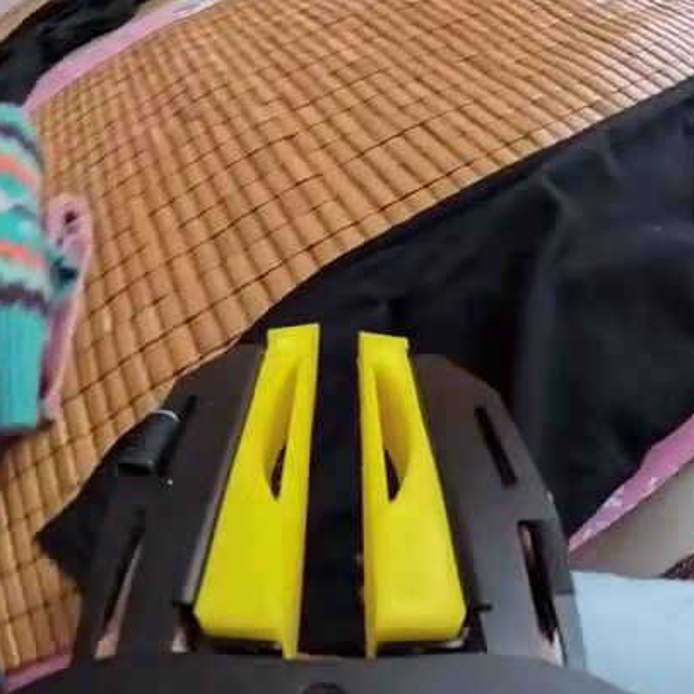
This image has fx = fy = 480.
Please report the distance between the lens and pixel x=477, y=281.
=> 38.5 centimeters
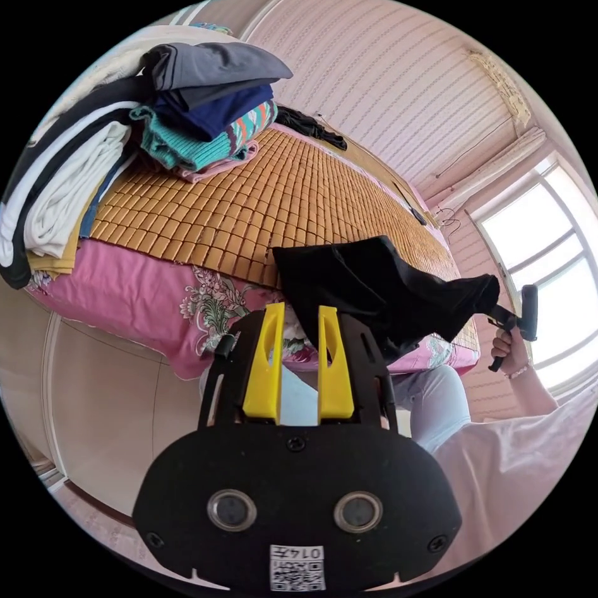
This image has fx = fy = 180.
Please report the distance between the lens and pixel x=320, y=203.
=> 51.4 centimeters
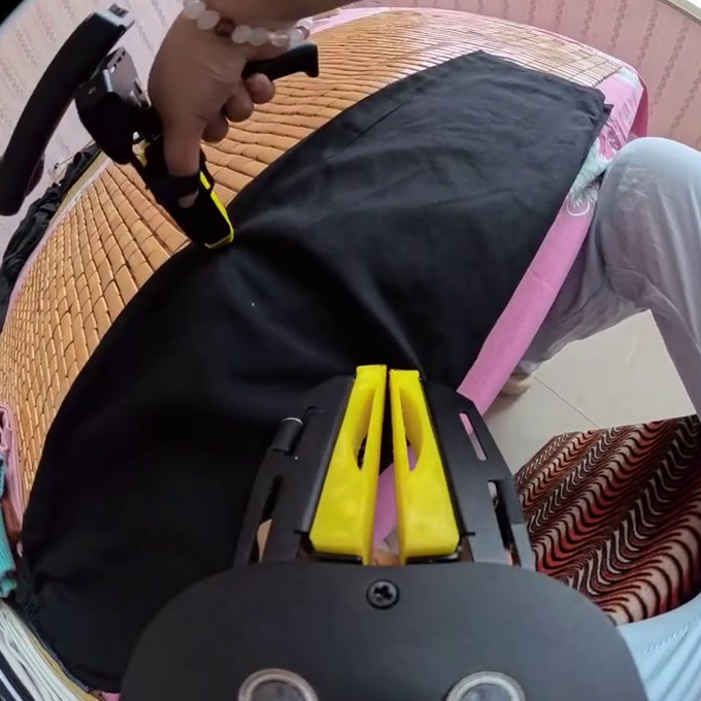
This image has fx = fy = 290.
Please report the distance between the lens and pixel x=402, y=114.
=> 28.5 centimeters
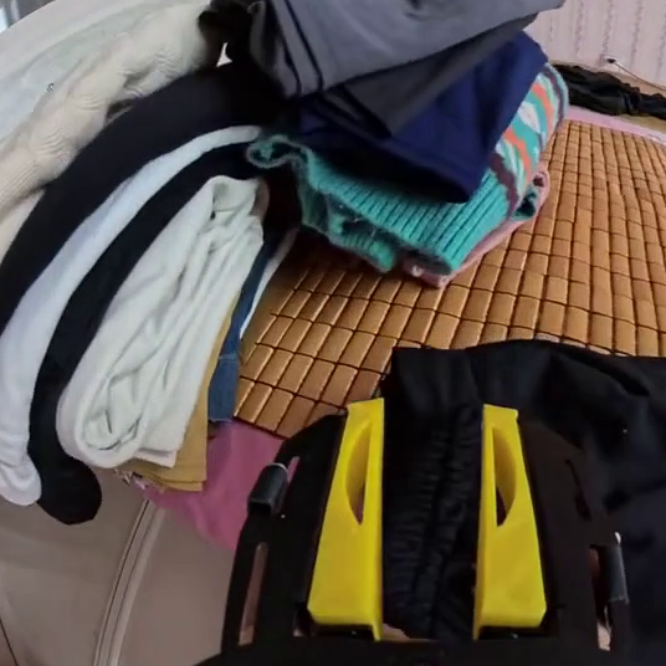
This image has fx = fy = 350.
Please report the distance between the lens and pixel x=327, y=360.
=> 36.9 centimeters
